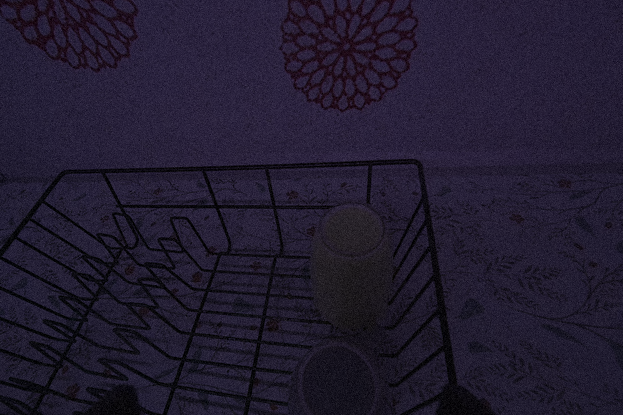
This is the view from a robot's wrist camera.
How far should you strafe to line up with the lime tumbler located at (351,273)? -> The off-center distance of the lime tumbler located at (351,273) from the gripper centerline is 5.2 cm right.
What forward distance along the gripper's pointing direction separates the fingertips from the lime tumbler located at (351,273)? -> The along-axis distance from the fingertips to the lime tumbler located at (351,273) works out to 15.3 cm.
